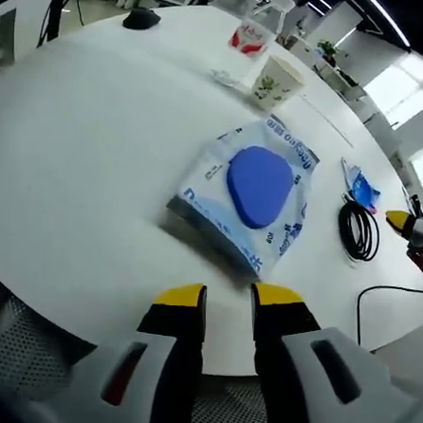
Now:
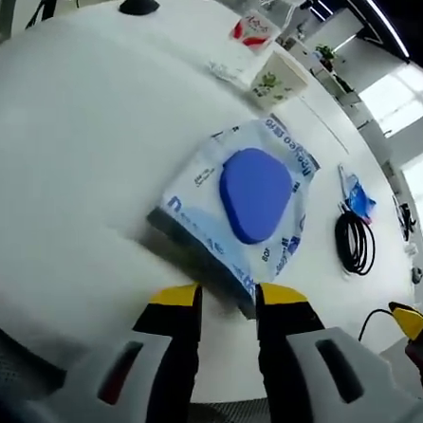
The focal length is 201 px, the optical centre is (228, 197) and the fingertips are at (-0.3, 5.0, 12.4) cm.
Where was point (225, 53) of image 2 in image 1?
[225, 60]
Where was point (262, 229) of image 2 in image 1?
[265, 216]
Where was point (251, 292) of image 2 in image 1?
[257, 270]
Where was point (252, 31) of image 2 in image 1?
[248, 40]
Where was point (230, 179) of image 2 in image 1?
[236, 174]
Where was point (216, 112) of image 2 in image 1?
[220, 116]
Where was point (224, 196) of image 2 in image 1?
[231, 188]
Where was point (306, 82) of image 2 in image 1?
[303, 83]
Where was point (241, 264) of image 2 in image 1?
[247, 245]
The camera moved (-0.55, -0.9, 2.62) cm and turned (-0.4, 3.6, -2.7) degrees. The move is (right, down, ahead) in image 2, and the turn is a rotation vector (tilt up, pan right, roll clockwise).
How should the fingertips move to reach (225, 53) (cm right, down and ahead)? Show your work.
Match in image 1: (225, 60)
Lens distortion: too large to triangulate
Estimated depth ≈ 22.2 cm
Right of the camera ≈ -0.5 cm
Down from the camera ≈ -19.5 cm
Offset = (right, down, depth) − fingertips = (-0.5, -19.5, 22.2) − (-0.3, 5.0, 12.4) = (-0.2, -24.5, 9.8) cm
Between the fingers? no
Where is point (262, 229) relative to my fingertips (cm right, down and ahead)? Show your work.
Match in image 1: (265, 216)
Lens distortion: small
Corrected for the turn = (265, 216) rotated by (0.4, -3.6, 2.7) degrees = (251, 216)
Parallax in y = 216 − 229 = -13 px
Pixels from centre = 216 − 197 = 19 px
Depth = (focal length × move down − pixels from centre × move ahead) / parallax = (201 × (-0.9) − 19 × 2.62) / (-13) = (-180.9 − 49.78) / (-13) = -230.68 / (-13) = 17.7 cm
Right of the camera ≈ 3.0 cm
Down from the camera ≈ 3.0 cm
Offset = (right, down, depth) − fingertips = (3.0, 3.0, 17.7) − (-0.3, 5.0, 12.4) = (3.3, -2.0, 5.3) cm
Between the fingers? no
